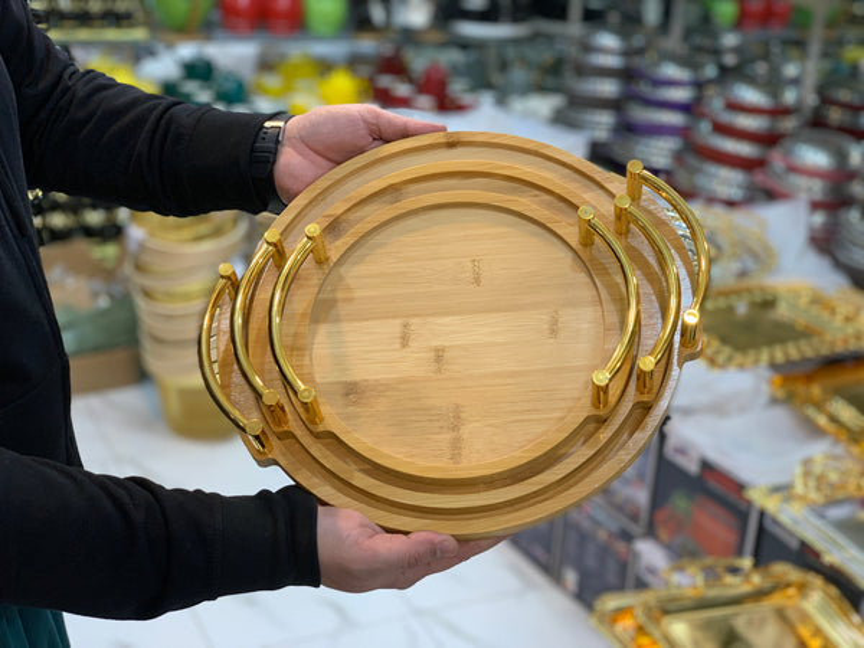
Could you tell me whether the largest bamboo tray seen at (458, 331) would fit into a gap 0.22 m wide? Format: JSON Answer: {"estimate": false}
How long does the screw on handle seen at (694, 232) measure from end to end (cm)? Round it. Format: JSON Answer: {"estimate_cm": 14}
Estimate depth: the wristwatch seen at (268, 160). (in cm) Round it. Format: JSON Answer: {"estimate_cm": 109}
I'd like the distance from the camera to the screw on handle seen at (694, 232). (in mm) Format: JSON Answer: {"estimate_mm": 1014}
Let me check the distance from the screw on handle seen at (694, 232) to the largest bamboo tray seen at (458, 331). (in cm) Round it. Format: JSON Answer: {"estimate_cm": 19}
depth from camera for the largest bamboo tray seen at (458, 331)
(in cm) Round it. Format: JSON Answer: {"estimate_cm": 100}
